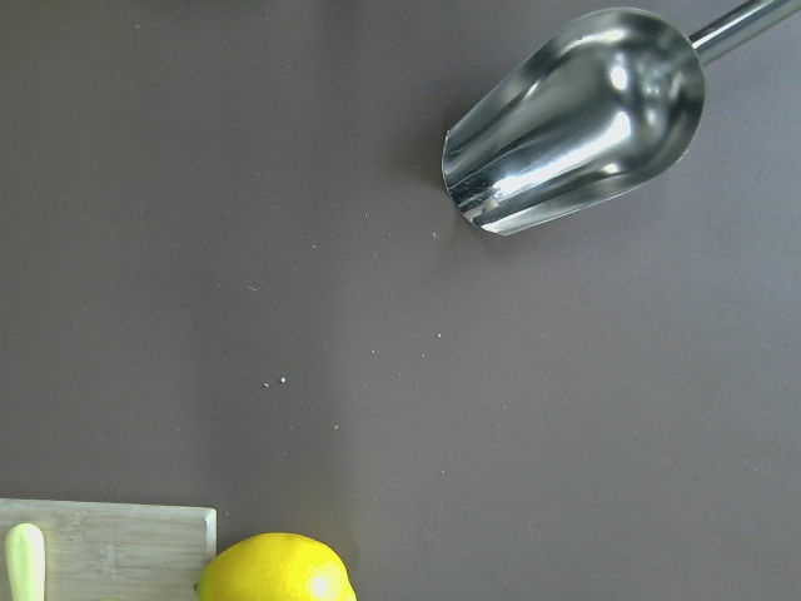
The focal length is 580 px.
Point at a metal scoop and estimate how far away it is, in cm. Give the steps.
Pixel: (577, 119)
Edge pixels: (566, 29), (675, 160)
Apparent size = √((675 − 566)² + (160 − 29)²) = 170 px
Actual size ≈ 9.5 cm
Depth = focal length × actual size / apparent size = 580 × 9.5 / 170 = 32.4 cm
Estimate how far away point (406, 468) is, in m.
0.368
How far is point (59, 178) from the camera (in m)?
0.359
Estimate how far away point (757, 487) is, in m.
0.366
